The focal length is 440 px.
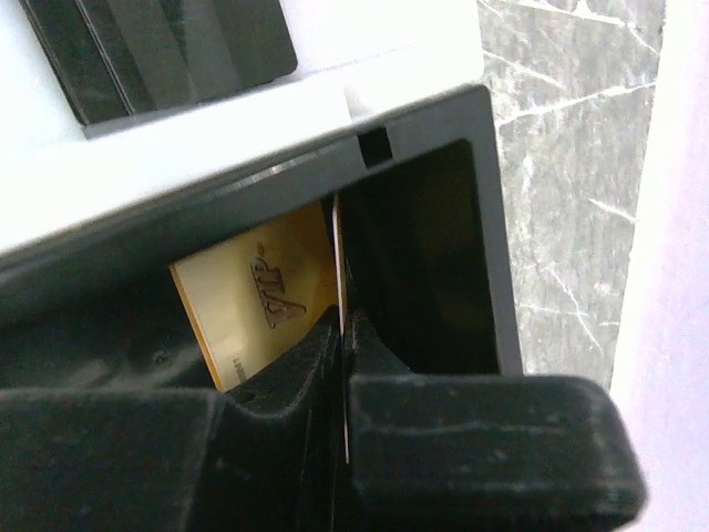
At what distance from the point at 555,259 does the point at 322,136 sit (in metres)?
0.226

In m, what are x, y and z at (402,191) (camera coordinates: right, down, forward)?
(0.012, -0.021, 0.128)

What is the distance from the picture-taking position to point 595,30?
0.789 ft

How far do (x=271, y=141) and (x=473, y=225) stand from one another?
2.28 inches

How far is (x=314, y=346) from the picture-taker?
0.353ft

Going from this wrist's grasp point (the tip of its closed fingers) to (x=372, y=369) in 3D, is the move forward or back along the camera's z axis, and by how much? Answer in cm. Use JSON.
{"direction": "back", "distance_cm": 5.9}

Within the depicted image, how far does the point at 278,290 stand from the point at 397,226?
0.168 feet

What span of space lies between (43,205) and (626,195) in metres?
0.331

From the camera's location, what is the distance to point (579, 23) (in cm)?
23.2

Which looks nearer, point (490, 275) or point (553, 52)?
point (490, 275)

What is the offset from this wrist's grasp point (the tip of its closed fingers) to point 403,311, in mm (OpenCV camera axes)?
(18, 1, 10)

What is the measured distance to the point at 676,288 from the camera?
0.317m

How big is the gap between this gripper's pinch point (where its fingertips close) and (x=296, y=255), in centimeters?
3.0

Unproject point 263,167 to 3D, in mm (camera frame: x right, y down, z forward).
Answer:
(-17, -16, 75)

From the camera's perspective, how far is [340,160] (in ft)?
0.271

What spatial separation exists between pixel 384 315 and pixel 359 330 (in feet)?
0.171

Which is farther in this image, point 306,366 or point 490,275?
point 490,275

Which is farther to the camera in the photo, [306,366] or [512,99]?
[512,99]

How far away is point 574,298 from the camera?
29.1 cm

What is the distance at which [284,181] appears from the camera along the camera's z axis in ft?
0.254

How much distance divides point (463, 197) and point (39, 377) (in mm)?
134

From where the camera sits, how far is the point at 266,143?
0.075m

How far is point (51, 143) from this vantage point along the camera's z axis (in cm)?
12.0

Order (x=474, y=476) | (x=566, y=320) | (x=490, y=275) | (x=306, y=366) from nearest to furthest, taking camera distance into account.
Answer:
(x=474, y=476) → (x=306, y=366) → (x=490, y=275) → (x=566, y=320)

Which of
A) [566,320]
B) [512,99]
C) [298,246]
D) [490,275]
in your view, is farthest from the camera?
[566,320]

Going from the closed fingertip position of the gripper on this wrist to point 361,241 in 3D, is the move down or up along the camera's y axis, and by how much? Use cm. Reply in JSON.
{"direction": "up", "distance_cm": 2.5}

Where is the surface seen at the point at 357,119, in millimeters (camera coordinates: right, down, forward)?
(-1, -28, 84)
